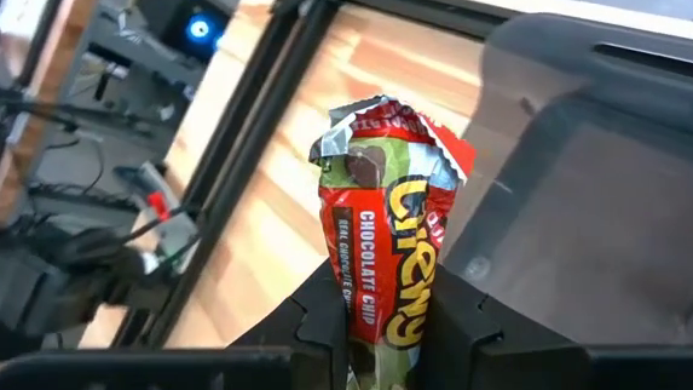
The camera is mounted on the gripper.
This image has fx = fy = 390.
<question>is the camera less than 40 cm away from pixel (578, 59)
a) Yes b) No</question>
<answer>a</answer>
<question>I want to know how far pixel (374, 108) is from the camera.
a) 7.1 cm b) 4.0 cm</question>
<answer>a</answer>
<question>Need depth of pixel (81, 300) from the camera.
a) 35.9 cm b) 55.9 cm</question>
<answer>a</answer>
<question>Tell me how far it is between pixel (616, 33) and pixel (203, 39).
a) 94.5 cm b) 52.5 cm c) 170.0 cm</question>
<answer>c</answer>
<question>camera-to-pixel (203, 39) minus camera-to-pixel (616, 33)?
a) 144.2 cm b) 233.2 cm</question>
<answer>a</answer>
